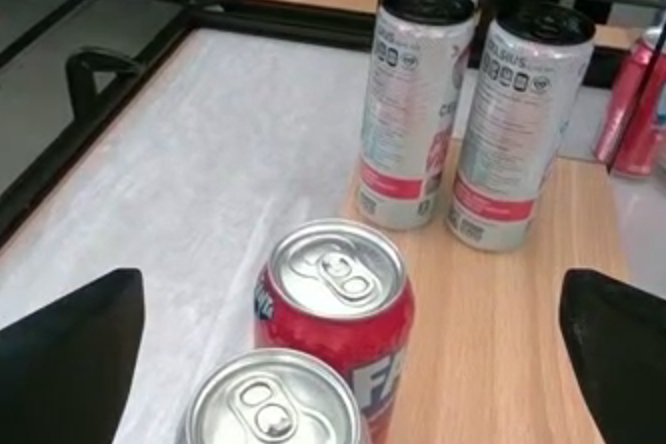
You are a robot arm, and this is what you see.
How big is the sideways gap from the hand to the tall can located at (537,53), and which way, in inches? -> right 4.7
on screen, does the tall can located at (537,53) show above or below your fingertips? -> above
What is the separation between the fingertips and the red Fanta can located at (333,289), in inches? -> 5.5
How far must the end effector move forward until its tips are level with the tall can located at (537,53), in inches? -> 9.7
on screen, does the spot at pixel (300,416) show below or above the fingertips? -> below
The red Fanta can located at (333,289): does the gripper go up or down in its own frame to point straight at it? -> down
